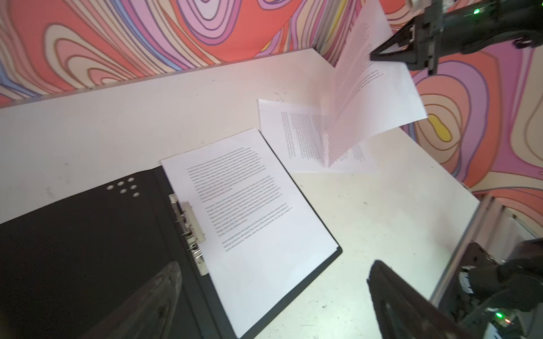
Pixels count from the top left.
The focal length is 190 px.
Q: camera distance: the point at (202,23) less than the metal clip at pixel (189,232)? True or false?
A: False.
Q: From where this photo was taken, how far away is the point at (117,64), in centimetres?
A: 44.4 centimetres.
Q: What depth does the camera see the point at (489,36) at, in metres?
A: 0.269 metres.
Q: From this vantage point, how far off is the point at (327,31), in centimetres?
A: 73.5 centimetres.
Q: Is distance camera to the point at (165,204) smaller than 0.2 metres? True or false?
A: False.
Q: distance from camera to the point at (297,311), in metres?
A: 0.291 metres.
